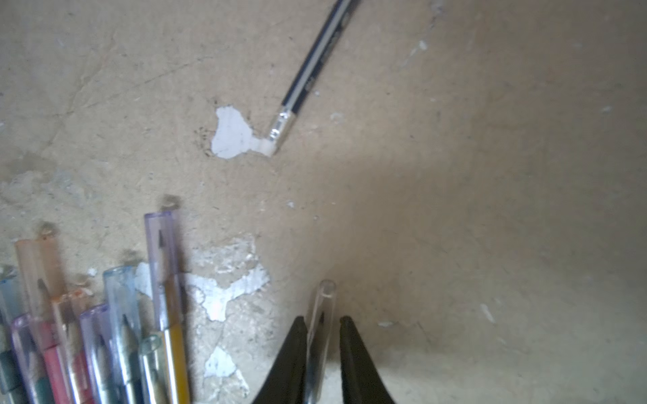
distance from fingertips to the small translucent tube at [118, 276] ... 4 inches
